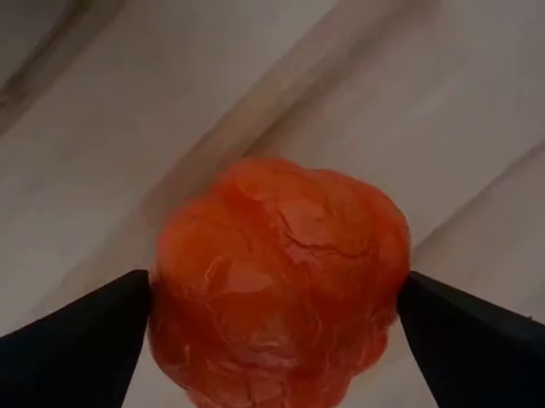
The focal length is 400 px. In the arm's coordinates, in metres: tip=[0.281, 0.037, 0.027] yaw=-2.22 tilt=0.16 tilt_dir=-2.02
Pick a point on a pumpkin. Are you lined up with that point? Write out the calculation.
Pumpkin: pixel (278, 308)
Going straight down, the gripper lands at: (280, 293)
Gap right in the image: about -0.007 m
Gap up in the image: about 0.009 m, ignoring height (the point only appears below the landing spot because of the viewpoint)
Image right, in the arm's axes = (cos(yaw), sin(yaw)) = (cos(-2.22), sin(-2.22)) = (-0.605, -0.797)
Image up, in the arm's axes = (-sin(yaw), cos(yaw)) = (0.797, -0.605)
Move = gap right * image right + gap up * image up = -0.007 * (-0.605, -0.797) + 0.009 * (0.797, -0.605) = (0.011, 0.000) m
New position = tip + move = (0.281, 0.037) + (0.011, 0.000) = (0.292, 0.037) m
Distance to move = sqrt(0.011^2 + 0.000^2) = 0.011 m
Lined up (within 0.02 m)? 0.011 < 0.02, so yes
